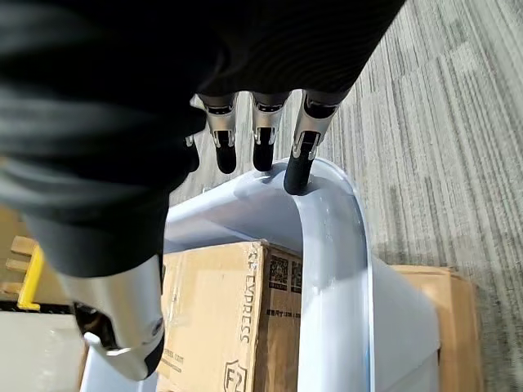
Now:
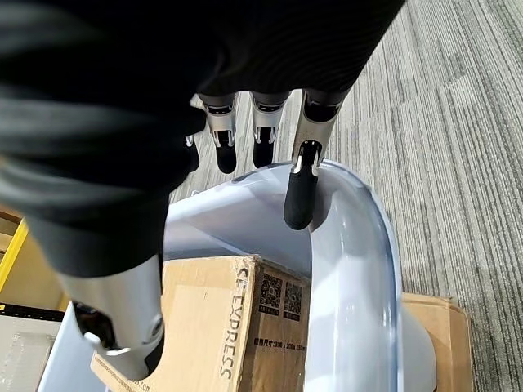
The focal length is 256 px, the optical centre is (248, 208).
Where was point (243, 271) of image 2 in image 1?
[253, 254]
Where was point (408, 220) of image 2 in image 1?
[413, 195]
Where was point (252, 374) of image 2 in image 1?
[267, 338]
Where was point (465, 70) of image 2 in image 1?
[466, 37]
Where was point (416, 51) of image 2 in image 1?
[415, 20]
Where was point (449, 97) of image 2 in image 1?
[451, 66]
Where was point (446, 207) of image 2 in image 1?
[451, 178]
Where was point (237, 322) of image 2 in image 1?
[251, 297]
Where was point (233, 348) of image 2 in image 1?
[249, 318]
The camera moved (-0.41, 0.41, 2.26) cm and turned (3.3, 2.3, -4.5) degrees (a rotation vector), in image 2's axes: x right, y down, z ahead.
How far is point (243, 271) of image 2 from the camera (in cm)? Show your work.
Match in image 1: (253, 254)
Lens distortion: small
Corrected for the turn = (253, 254) rotated by (-3.3, -2.3, 4.5) degrees = (238, 269)
Parallax in x = 238 - 243 = -5 px, too small to triangulate
Estimated depth ≈ 18.2 cm
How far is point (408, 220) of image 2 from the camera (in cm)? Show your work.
Match in image 1: (413, 195)
Lens distortion: small
Corrected for the turn = (413, 195) rotated by (-3.3, -2.3, 4.5) degrees = (399, 222)
Parallax in x = 399 - 408 = -9 px, too small to triangulate
Estimated depth ≈ 51.8 cm
